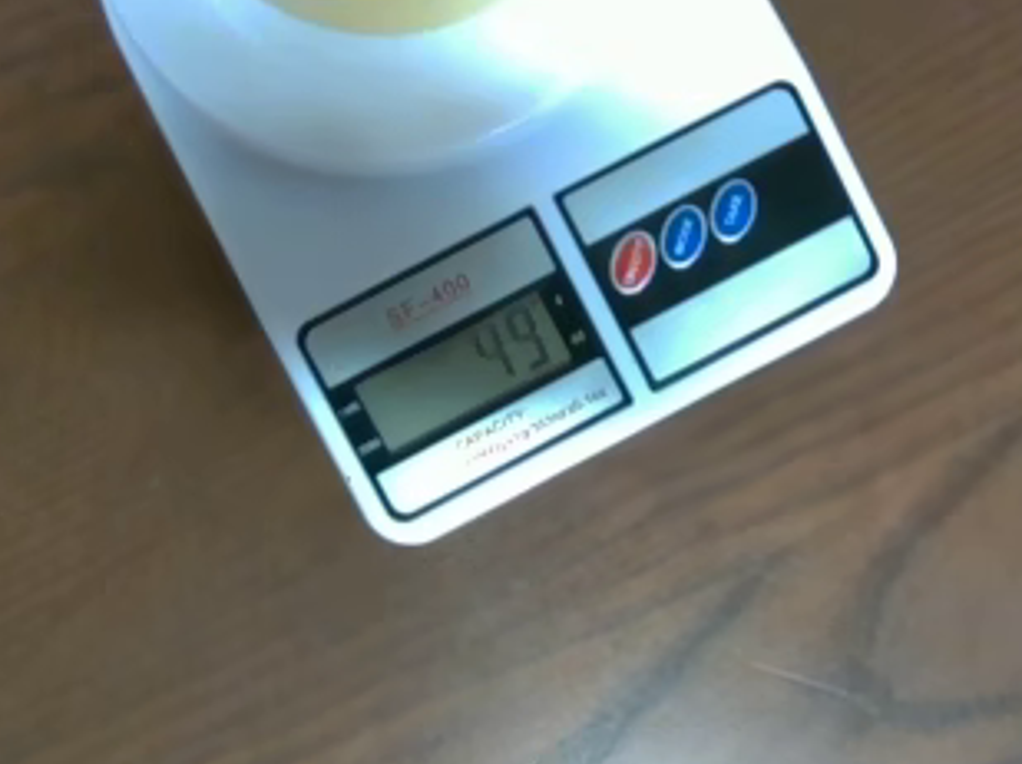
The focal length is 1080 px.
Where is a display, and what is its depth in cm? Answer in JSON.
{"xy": [504, 355], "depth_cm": 27.0}
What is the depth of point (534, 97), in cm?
25.7
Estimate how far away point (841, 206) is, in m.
0.273
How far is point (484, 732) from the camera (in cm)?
28.2
